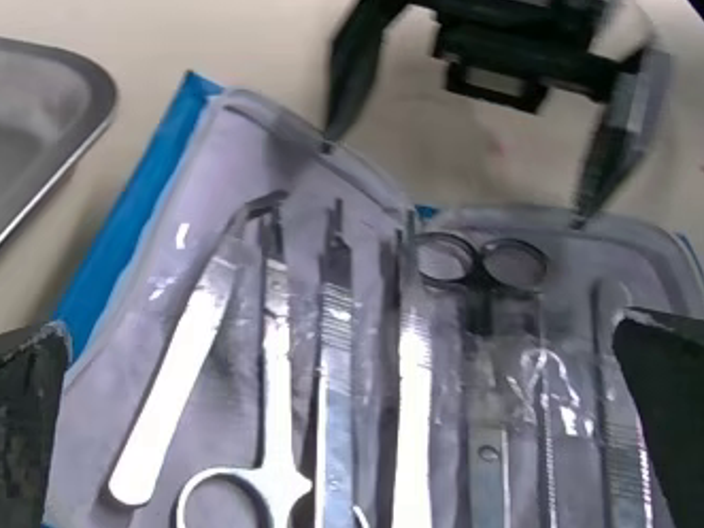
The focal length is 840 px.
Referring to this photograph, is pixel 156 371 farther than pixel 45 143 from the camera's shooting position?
No

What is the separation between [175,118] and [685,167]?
0.197 metres

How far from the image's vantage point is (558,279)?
0.271m

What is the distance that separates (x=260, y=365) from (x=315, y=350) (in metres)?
0.018

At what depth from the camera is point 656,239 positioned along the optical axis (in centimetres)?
29.1

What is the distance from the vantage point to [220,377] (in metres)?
0.212

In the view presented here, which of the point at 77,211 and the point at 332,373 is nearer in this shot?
the point at 332,373

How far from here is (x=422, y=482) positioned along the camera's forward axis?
20.3cm

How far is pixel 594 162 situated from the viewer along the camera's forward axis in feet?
0.846

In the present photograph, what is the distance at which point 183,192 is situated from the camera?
0.240m

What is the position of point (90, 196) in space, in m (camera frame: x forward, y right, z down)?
(0.286, -0.091, -0.023)

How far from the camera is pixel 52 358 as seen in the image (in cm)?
9.4

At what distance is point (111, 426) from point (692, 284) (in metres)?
0.186

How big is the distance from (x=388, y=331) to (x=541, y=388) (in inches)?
1.74

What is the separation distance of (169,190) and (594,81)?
0.145m

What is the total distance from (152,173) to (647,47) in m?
0.163

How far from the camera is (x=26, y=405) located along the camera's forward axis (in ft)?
0.277

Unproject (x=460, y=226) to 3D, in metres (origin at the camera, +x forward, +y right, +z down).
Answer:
(0.286, 0.036, -0.012)

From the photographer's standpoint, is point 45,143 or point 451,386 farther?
point 45,143

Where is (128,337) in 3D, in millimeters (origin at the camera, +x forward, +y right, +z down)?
(206, -56, 18)

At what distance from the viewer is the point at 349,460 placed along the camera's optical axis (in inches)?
8.11
